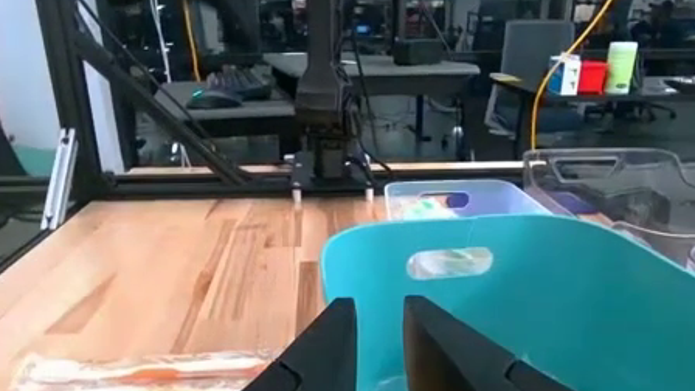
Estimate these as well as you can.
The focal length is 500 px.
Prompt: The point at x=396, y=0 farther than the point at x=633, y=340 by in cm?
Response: 136.5cm

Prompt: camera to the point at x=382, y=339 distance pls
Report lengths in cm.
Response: 33.3cm

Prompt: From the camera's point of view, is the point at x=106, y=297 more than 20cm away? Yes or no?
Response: yes

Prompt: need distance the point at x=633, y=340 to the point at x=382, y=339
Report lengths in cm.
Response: 15.1cm

